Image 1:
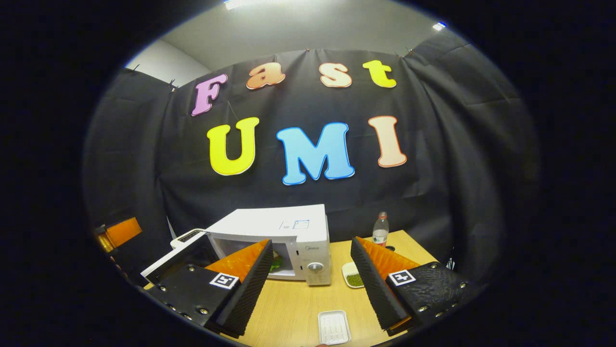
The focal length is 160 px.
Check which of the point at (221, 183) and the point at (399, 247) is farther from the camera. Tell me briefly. The point at (221, 183), I'd say.
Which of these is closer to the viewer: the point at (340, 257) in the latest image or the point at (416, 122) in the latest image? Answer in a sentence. The nearer one is the point at (340, 257) in the latest image.
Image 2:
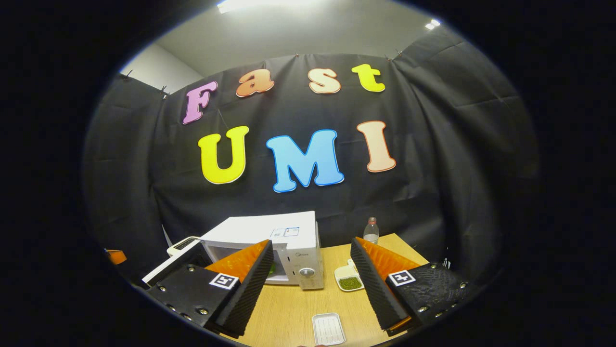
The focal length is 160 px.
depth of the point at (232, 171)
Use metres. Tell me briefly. Looks like 0.682 m.
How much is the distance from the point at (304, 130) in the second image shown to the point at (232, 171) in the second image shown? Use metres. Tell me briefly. My estimate is 0.406 m.
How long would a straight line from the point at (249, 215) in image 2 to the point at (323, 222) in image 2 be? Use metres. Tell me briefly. My estimate is 0.362 m.
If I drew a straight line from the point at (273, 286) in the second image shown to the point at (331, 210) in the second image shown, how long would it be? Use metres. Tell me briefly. They're about 0.466 m apart.
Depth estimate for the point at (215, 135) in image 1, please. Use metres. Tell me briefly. About 0.679 m.
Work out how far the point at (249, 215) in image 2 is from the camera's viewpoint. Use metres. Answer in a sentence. The camera is 0.691 m from the point at (249, 215) in image 2.
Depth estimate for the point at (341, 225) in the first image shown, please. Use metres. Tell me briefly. Approximately 0.687 m.
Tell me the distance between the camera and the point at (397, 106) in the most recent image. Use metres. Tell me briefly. Approximately 0.685 m.
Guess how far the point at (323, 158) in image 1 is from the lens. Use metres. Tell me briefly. About 0.679 m.
